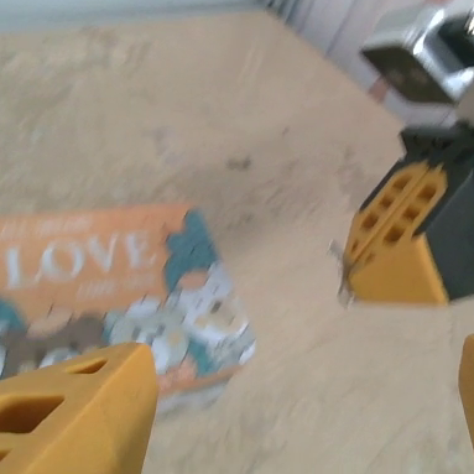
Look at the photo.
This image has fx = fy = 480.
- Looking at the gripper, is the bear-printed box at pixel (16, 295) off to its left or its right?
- Left.
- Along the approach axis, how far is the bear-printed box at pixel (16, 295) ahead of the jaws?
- 13.9cm.
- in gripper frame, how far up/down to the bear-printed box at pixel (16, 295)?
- Down 9.8cm.
